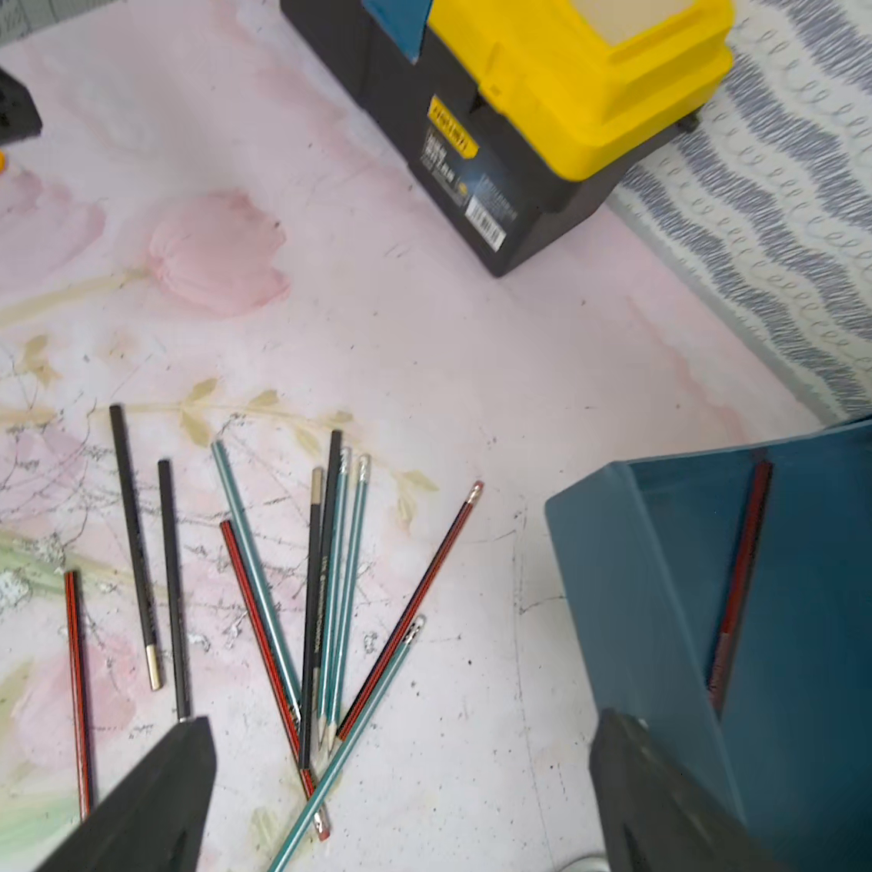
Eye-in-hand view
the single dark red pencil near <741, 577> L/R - Right
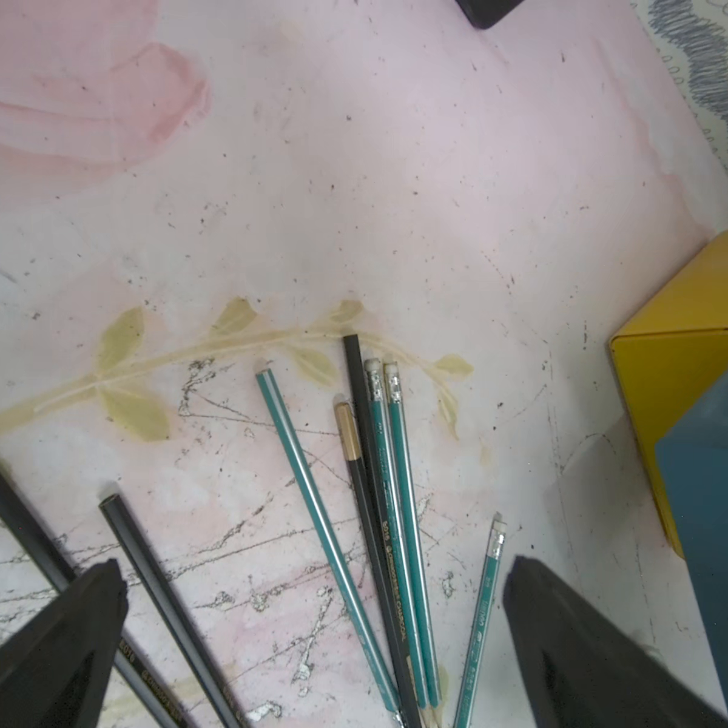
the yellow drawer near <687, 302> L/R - Right
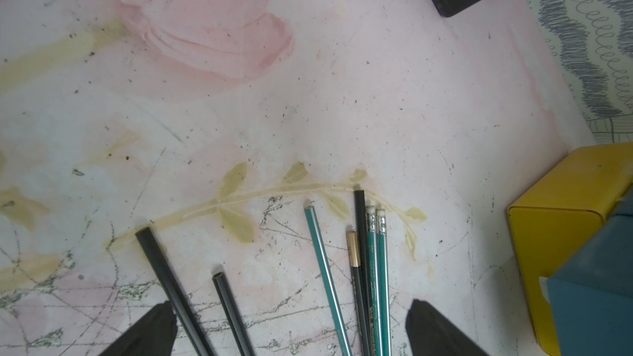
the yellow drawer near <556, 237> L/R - Right
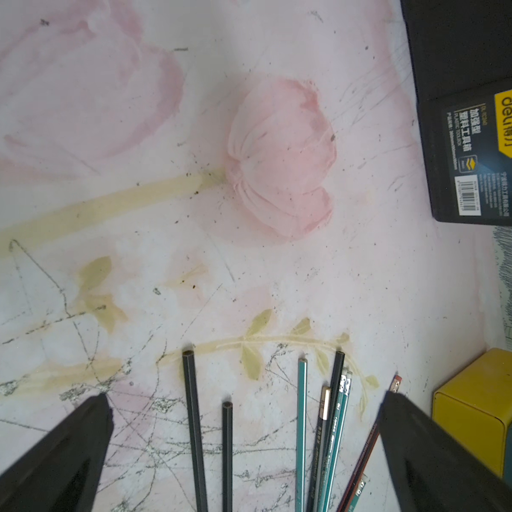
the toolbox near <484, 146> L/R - Right
